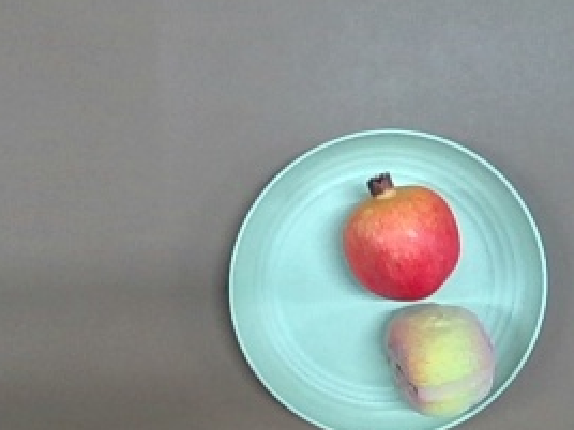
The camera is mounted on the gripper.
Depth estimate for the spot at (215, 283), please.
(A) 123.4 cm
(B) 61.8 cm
(B)
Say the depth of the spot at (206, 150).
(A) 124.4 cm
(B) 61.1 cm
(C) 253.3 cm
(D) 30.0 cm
(B)
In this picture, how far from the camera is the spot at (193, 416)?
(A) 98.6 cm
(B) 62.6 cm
(B)
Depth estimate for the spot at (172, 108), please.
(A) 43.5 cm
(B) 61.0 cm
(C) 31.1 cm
(B)
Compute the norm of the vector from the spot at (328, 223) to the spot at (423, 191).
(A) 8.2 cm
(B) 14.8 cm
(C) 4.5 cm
(A)
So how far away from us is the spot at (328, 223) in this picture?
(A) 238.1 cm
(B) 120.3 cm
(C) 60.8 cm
(C)
